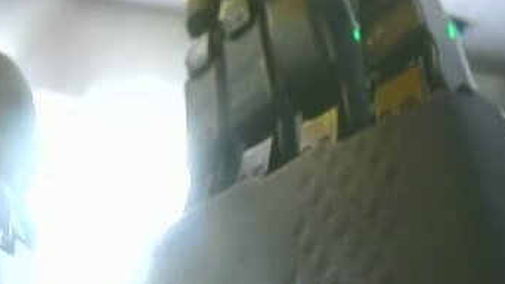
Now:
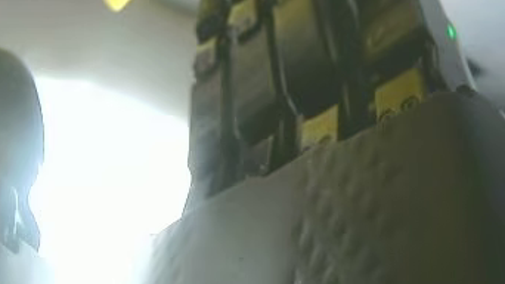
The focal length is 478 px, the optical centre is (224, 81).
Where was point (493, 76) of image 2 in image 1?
[482, 16]
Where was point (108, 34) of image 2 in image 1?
[154, 51]
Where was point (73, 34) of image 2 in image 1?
[126, 57]
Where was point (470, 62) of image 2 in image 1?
[456, 9]
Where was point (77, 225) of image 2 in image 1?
[163, 215]
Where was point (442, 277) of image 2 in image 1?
on the gripper
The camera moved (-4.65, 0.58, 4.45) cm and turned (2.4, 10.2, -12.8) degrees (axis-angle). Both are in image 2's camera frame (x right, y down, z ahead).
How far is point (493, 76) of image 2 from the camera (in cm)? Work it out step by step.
Same point in image 1: (482, 16)
Lens distortion: small
With the camera's turn undone = (482, 16) rotated by (-2.4, -10.2, 12.8) degrees = (386, 85)
Shift in x = 386 − 493 = -107 px
Pixels from centre = 386 − 224 = 162 px
Depth = (focal length × move right − pixels from centre × move ahead) ÷ shift = (478 × (-4.65) − 162 × 4.45) ÷ (-107) = (-2222.7 − 720.9) ÷ (-107) = -2943.6 ÷ (-107) = 27.5 cm
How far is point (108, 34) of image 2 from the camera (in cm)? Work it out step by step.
Same point in image 1: (154, 51)
Lens distortion: small
With the camera's turn undone = (154, 51) rotated by (-2.4, -10.2, 12.8) degrees = (71, 45)
Shift in x = 71 − 108 = -37 px
Pixels from centre = 71 − 224 = -153 px
Depth = (focal length × move right − pixels from centre × move ahead) ÷ shift = (478 × (-4.65) − (-153) × 4.45) ÷ (-37) = (-2222.7 − (-680.85)) ÷ (-37) = -1541.85 ÷ (-37) = 41.7 cm
